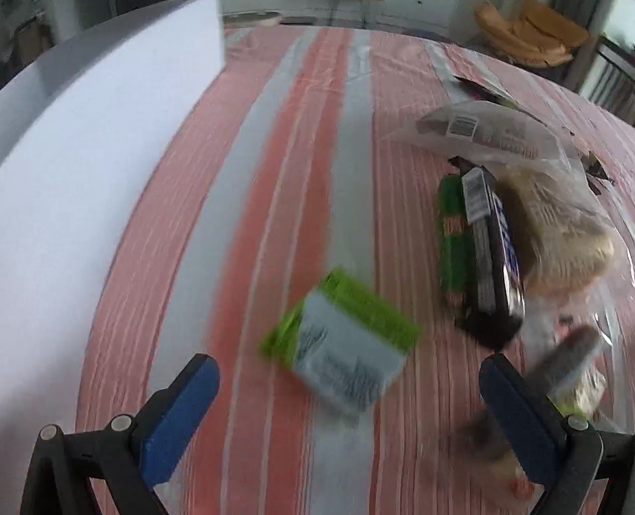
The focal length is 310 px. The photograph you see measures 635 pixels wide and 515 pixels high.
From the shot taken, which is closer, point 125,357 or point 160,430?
point 160,430

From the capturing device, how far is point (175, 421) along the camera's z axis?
0.073 meters

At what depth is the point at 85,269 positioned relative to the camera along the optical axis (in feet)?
0.463

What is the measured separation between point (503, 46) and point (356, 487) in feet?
7.022

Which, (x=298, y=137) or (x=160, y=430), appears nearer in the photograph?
(x=160, y=430)

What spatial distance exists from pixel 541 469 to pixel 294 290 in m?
0.141

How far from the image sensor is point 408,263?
0.176 m

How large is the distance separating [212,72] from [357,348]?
0.324 m

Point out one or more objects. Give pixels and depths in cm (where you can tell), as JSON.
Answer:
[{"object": "white board", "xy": [69, 204]}, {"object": "green packet", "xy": [343, 354], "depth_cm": 13.5}, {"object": "striped cloth", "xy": [293, 175], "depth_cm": 21.4}]

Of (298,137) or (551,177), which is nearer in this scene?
(551,177)

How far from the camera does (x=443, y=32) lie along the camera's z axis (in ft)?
6.526

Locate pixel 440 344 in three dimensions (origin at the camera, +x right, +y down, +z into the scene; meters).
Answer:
(0.064, 0.046, 0.149)

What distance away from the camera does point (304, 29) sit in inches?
16.72

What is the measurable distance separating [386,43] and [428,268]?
0.415 m

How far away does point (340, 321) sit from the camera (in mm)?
142

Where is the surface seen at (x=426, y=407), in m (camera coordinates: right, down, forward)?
(0.052, 0.074, 0.131)

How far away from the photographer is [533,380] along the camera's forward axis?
4.58 inches

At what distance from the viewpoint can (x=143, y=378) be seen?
0.135 meters
